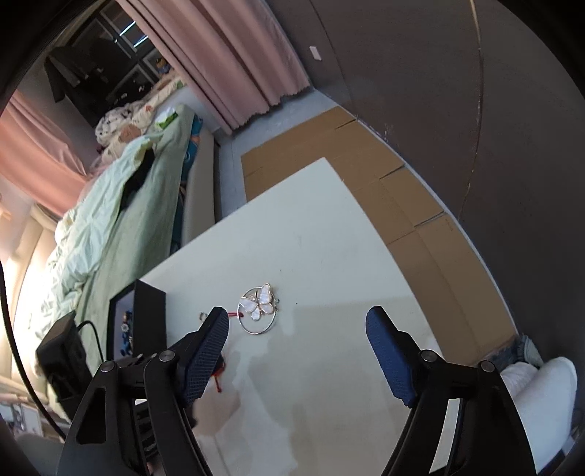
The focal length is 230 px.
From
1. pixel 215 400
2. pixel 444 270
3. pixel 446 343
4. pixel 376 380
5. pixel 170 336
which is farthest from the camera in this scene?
pixel 444 270

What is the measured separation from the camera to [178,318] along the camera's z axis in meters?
0.28

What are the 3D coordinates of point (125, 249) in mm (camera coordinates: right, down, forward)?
(-456, -8, 480)

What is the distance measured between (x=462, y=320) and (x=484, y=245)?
0.710 feet

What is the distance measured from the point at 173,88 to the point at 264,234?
1611mm

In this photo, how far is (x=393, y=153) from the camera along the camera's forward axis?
798 mm

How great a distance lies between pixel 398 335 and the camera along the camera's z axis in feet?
0.29

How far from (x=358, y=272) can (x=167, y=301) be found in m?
0.28

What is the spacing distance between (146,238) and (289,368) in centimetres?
50.7

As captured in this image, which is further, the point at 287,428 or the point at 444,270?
the point at 444,270

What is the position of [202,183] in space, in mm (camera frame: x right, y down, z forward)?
(-429, -315, 939)

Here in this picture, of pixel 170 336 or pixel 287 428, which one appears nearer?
pixel 287 428

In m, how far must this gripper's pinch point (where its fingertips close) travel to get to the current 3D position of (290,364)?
0.09

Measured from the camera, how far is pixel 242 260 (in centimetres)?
26.8

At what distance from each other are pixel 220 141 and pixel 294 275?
165.6cm

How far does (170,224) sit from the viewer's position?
0.61m

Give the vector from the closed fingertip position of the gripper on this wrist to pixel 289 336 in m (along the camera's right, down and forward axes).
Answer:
(-0.007, 0.043, 0.072)

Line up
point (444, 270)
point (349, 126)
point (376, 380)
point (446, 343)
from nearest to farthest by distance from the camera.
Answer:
point (376, 380) → point (446, 343) → point (444, 270) → point (349, 126)

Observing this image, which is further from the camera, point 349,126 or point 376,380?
point 349,126

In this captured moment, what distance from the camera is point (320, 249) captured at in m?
0.23

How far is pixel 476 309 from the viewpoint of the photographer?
0.46 m

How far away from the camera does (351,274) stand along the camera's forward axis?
200mm

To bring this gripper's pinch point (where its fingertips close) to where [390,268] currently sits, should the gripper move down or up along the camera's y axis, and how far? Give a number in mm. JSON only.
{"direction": "up", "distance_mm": 22}

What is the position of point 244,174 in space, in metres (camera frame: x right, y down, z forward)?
(-0.280, -0.424, 1.165)

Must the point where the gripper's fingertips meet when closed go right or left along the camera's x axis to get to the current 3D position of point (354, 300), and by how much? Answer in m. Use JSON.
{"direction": "right", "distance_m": 0.050}

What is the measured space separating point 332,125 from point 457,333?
3.562ft

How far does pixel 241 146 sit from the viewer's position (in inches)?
53.16
